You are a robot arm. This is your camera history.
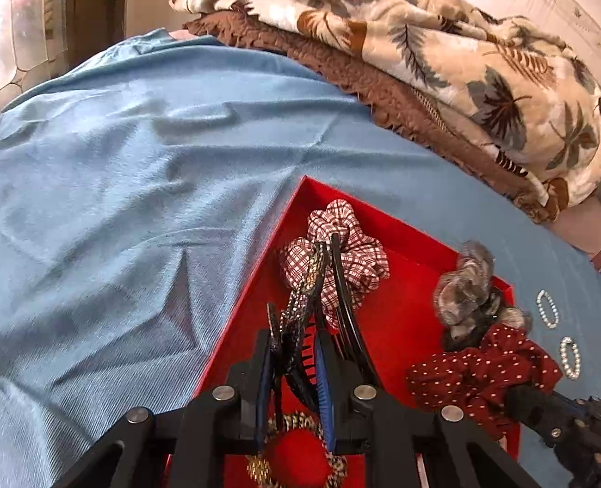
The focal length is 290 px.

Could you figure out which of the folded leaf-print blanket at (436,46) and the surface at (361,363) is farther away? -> That would be the folded leaf-print blanket at (436,46).
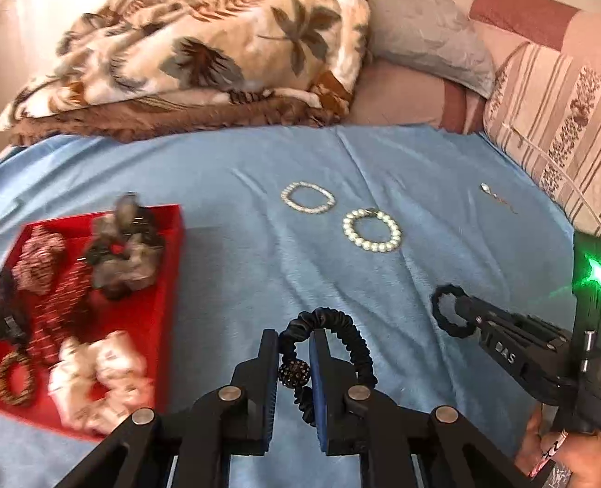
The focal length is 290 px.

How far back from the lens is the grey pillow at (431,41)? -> Approximately 44.6 centimeters.
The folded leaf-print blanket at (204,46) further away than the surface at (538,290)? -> yes
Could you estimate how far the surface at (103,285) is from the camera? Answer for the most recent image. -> Around 19.3 centimeters.
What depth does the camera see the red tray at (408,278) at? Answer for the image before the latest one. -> Around 23.3 centimeters.
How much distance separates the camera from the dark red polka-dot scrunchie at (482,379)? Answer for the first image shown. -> Around 11.6 centimeters.
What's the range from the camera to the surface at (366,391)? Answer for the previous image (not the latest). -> Around 7.5 centimeters.
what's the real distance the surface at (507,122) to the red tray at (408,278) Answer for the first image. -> Somewhere around 34.2 centimeters.
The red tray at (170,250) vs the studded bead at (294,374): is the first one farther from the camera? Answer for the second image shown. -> yes
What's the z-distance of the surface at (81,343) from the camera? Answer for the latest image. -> The camera is 16.4 centimeters from the surface at (81,343).
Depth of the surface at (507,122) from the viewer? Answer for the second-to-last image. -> Somewhere near 33.4 centimeters.
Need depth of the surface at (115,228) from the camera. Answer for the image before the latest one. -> Estimated at 18.2 centimeters.
